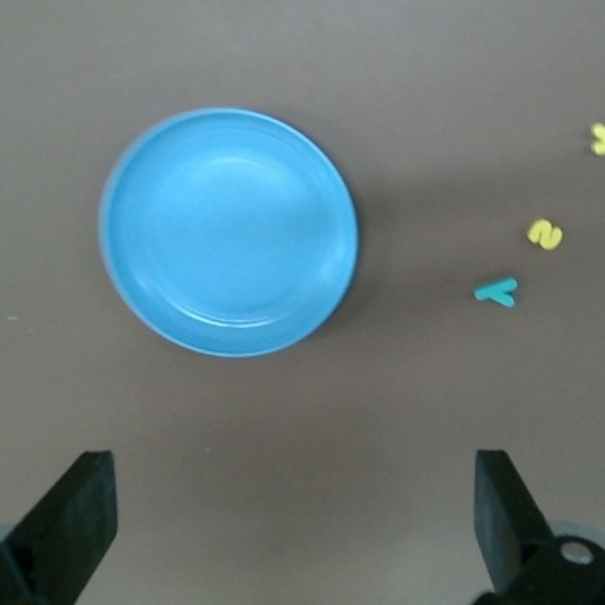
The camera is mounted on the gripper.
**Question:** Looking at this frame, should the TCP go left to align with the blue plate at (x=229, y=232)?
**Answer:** Yep.

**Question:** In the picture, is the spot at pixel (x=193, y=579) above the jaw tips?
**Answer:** Nope.

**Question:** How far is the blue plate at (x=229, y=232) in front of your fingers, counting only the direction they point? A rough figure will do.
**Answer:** About 33 cm.

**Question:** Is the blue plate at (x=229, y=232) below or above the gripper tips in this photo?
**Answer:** Above.

